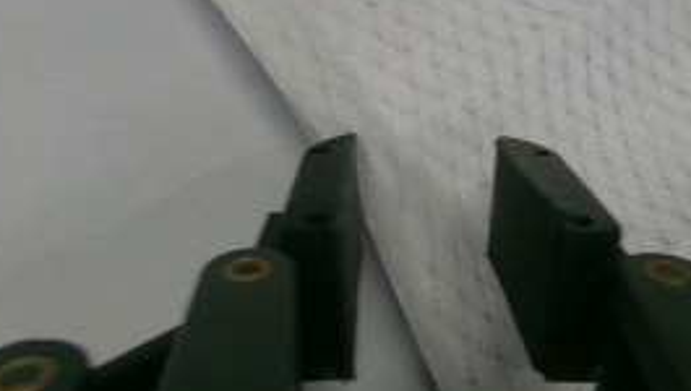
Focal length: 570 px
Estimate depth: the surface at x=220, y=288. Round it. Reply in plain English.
The image puts the surface at x=220, y=288 at a depth of 7 centimetres.
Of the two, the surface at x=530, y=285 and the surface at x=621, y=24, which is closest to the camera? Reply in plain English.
Between the surface at x=530, y=285 and the surface at x=621, y=24, the lens is nearest to the surface at x=530, y=285.
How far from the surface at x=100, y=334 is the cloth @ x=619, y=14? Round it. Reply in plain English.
The surface at x=100, y=334 lies at a distance from the cloth @ x=619, y=14 of about 13 centimetres.
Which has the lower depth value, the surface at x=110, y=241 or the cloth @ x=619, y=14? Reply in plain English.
Checking the surface at x=110, y=241 against the cloth @ x=619, y=14, the one with less depth is the surface at x=110, y=241.
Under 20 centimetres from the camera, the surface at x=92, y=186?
Yes.
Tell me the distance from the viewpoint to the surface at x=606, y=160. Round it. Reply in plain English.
Along the camera's viewing axis, the surface at x=606, y=160 is 12 centimetres out.
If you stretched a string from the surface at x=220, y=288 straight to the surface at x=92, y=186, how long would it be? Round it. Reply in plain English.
Taking depth into account, the surface at x=220, y=288 and the surface at x=92, y=186 are 5 centimetres apart.
